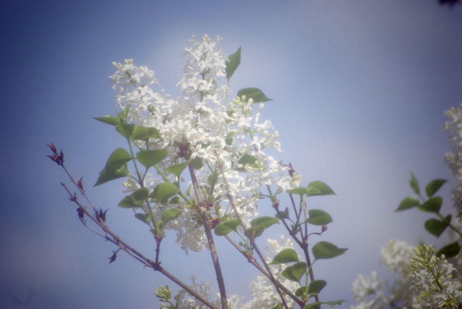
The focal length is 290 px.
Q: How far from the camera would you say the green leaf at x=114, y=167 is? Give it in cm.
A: 33.7
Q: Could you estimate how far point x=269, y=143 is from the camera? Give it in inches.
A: 14.4
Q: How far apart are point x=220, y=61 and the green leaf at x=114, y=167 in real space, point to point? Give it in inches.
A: 8.0
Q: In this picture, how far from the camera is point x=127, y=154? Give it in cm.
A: 33.4
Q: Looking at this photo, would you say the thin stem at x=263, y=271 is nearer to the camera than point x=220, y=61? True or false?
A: true
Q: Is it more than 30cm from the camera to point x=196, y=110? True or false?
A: true
